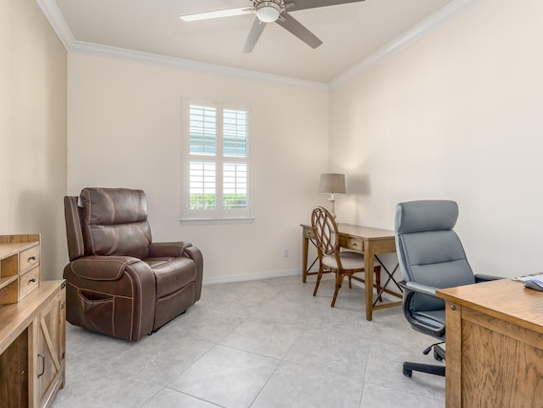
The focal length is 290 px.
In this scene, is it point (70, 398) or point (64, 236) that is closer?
point (70, 398)

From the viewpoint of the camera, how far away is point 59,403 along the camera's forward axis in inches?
58.5

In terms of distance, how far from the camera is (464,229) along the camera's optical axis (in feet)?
7.86

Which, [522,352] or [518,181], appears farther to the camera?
[518,181]

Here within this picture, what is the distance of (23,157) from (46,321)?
125 cm

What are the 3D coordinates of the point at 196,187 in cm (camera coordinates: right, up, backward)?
(-91, 19, -346)

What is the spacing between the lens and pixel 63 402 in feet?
4.89

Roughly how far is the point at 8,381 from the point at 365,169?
3.39 m

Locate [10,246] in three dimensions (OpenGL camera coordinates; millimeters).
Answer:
(-1239, -200, -1336)

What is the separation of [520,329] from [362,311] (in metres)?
1.86

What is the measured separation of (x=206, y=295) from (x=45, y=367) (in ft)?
6.06

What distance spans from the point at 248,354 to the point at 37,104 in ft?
8.12

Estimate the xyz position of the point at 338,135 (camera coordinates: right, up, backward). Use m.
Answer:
(0.89, 0.92, -3.97)

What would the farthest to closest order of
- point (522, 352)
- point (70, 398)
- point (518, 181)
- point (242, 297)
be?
point (242, 297)
point (518, 181)
point (70, 398)
point (522, 352)

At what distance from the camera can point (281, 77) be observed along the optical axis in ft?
12.5

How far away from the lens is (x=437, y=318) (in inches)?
64.0

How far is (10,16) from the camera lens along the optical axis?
1763 millimetres

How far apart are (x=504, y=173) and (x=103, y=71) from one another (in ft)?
12.3

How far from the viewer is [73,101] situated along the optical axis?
296cm

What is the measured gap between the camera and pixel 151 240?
2.92 m

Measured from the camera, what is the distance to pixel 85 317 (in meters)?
2.16

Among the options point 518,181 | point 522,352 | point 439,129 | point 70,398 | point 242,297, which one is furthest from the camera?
point 242,297
